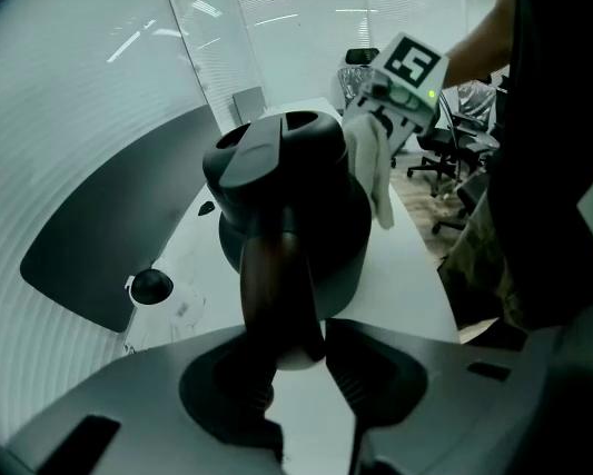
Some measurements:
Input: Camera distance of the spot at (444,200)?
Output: The depth is 50.7in.
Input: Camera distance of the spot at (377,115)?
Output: The depth is 7.2in.
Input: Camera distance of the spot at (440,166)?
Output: The depth is 53.0in.
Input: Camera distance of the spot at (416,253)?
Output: The depth is 9.8in.
